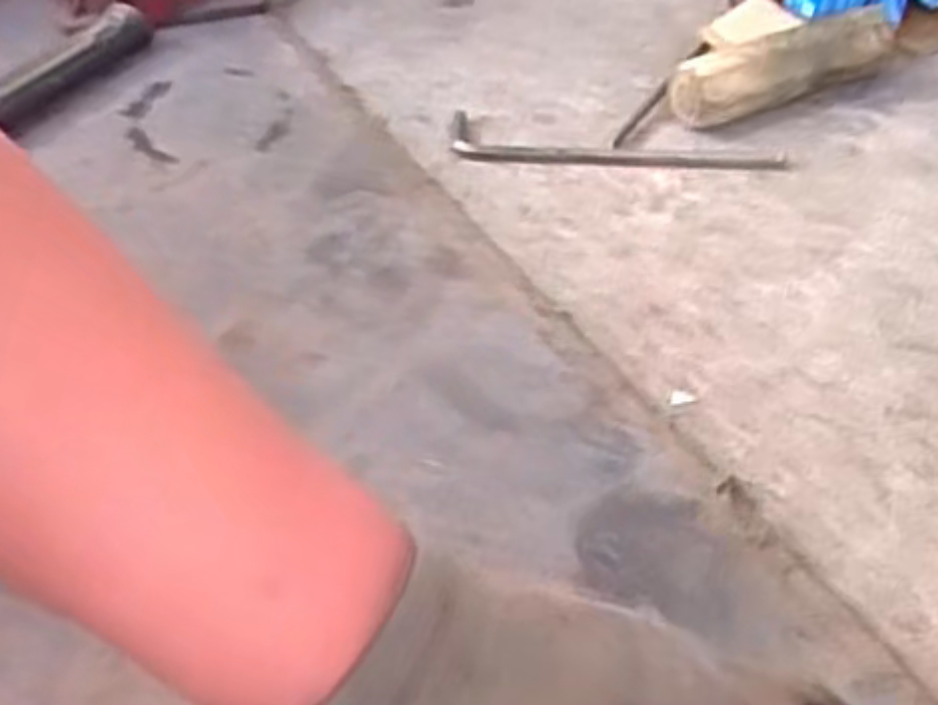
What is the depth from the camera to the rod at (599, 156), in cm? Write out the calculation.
Edge pixels: (451, 121), (787, 169)
Physical size across the view ≈ 21.4 cm
Apparent size = √((787 - 451)² + (169 - 121)²) = 339 px
Focal length ≈ 1270 px
Depth = focal length · physical size / apparent size = 1270 · 21.4 / 339 = 80.2 cm
